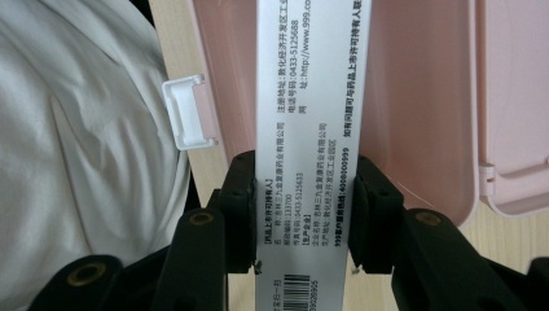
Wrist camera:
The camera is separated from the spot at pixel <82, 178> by 9.8 inches.
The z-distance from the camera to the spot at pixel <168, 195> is 13.5 inches.
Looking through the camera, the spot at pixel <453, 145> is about 7.5 inches away.
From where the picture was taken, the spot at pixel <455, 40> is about 6.8 inches away.
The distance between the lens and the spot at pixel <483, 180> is 6.9 inches.
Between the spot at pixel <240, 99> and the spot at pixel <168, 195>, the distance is 6.0 inches.
